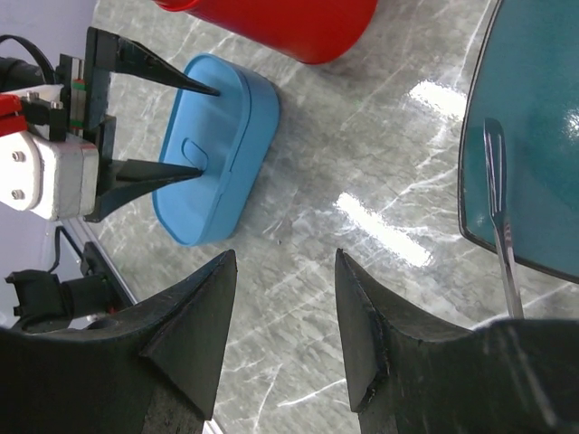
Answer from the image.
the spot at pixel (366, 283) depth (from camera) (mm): 107
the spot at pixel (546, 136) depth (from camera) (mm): 200
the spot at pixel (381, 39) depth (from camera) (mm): 273
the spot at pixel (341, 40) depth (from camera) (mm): 278
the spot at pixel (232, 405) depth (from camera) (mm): 421
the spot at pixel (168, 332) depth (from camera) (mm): 75
